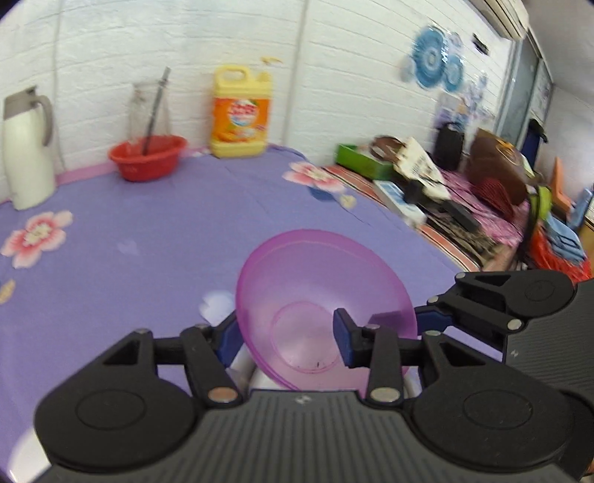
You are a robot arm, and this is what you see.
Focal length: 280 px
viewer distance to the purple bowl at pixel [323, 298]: 168 mm
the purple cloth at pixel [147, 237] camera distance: 352 mm
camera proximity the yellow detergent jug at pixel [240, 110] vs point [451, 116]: the yellow detergent jug at pixel [240, 110]
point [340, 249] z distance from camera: 169 mm
